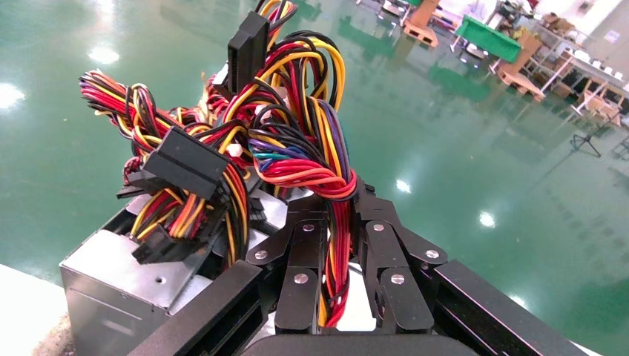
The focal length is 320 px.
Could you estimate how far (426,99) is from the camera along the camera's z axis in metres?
3.271

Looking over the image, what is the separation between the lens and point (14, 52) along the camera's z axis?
1.571 meters

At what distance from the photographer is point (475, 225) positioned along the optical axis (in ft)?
6.984

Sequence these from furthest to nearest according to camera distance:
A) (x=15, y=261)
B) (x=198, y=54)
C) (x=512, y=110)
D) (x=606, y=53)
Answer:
(x=606, y=53) → (x=512, y=110) → (x=198, y=54) → (x=15, y=261)

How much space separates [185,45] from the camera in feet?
7.468

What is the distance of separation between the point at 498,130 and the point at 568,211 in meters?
1.058

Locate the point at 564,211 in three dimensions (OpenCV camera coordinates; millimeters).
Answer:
(2060, 250, 2666)

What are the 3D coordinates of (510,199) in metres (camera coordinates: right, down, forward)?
(1.520, 0.137, 2.517)

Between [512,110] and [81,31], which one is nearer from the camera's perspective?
[81,31]

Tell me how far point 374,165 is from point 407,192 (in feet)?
0.933

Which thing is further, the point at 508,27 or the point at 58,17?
the point at 508,27

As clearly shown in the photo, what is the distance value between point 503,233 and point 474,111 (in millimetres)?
1797

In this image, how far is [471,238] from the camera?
2.019m

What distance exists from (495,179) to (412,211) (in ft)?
3.628

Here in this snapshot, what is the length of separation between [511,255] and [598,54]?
5.481 meters

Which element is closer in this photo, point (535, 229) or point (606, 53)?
point (535, 229)

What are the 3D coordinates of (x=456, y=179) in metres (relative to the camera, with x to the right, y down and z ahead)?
(1.063, -0.014, 2.451)

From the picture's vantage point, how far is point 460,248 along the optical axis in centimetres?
192.5

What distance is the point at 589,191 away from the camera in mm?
3104

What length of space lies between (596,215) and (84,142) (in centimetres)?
375.9

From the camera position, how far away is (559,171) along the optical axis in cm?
318.9

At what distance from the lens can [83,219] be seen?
3.628ft

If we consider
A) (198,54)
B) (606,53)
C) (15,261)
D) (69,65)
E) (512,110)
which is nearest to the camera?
(15,261)
